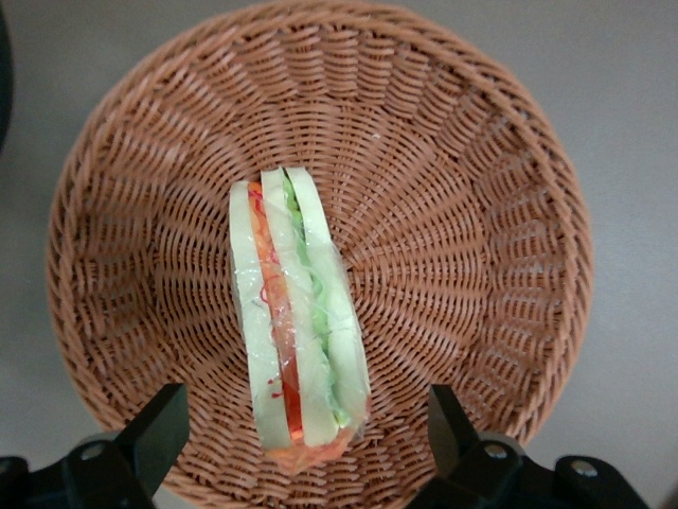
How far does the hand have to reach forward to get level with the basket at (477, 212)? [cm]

About 10.6 centimetres along the axis.

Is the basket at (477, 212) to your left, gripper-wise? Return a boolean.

false

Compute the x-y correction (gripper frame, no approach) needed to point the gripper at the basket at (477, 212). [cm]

In gripper coordinates, pointing the fingers straight at the basket at (477, 212) calls for a shift of 9.8 centimetres to the right and 6.5 centimetres up.

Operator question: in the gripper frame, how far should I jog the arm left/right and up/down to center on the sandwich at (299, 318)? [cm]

Move 0.6 centimetres to the left and 2.4 centimetres up.

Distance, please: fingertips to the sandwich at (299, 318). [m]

approx 0.032 metres

